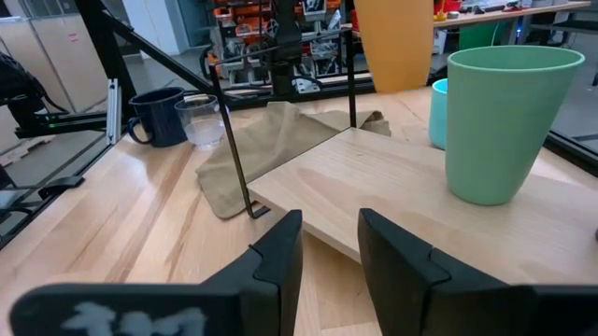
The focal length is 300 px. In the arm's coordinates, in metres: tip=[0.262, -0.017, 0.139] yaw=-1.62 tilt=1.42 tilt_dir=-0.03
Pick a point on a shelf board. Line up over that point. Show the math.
Shelf board: pixel (392, 201)
Spot straight below the gripper: below the image
Gap right in the image ≈ 0.065 m
Gap up in the image ≈ 0.157 m
Image right, in the arm's axes = (cos(yaw), sin(yaw)) = (cos(-1.62), sin(-1.62)) = (-0.049, -0.999)
Image up, in the arm's axes = (-sin(yaw), cos(yaw)) = (0.999, -0.049)
Move = gap right × image right + gap up × image up = 0.065 × (-0.049, -0.999) + 0.157 × (0.999, -0.049) = (0.154, -0.073) m
Target = tip + move = (0.262, -0.017) + (0.154, -0.073) = (0.416, -0.090) m
Distance to move = √(0.154² + (-0.073)²) = 0.170 m
Lined up already (within 0.02 m)? 0.170 ≥ 0.02, so no
